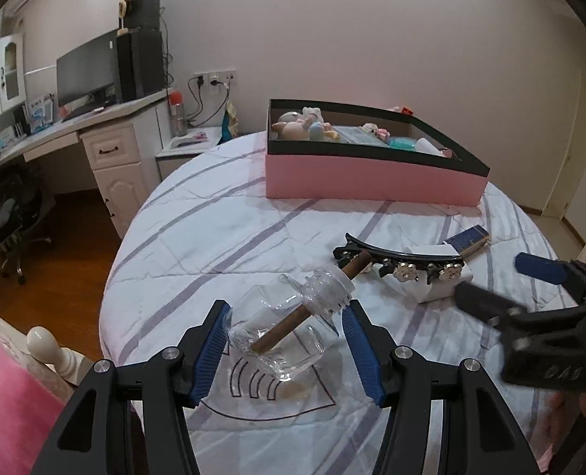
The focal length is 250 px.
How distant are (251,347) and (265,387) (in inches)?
0.93

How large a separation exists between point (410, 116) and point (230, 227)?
1.380ft

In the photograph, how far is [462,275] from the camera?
144 millimetres

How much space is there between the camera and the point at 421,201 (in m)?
0.253

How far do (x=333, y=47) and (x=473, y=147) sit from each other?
1286 millimetres

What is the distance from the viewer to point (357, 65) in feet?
3.637

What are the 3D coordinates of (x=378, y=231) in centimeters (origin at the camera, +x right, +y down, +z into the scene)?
(7.4, -0.6, 20.5)

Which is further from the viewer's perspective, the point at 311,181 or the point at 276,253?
the point at 311,181

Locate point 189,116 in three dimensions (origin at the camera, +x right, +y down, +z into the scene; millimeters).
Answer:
(-597, -707, 1217)

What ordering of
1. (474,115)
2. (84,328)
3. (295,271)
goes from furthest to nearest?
(474,115) > (84,328) > (295,271)

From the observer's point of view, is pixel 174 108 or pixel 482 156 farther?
pixel 482 156

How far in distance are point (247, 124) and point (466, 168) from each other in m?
1.311

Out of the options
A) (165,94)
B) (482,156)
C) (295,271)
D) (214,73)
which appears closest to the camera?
(295,271)

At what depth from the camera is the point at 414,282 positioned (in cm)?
15.1

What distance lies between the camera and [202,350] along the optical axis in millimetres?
76

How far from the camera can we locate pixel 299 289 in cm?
12.3

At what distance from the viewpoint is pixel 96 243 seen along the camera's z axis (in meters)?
1.134

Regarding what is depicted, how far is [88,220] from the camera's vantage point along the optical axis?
1287mm

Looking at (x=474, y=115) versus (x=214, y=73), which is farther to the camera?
(x=474, y=115)

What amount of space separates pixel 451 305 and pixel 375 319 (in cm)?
6.5

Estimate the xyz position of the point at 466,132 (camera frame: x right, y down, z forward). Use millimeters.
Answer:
(1286, -775, 1365)

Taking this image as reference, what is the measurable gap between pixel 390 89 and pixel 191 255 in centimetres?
152.5

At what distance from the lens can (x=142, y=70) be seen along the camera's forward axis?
0.773 m
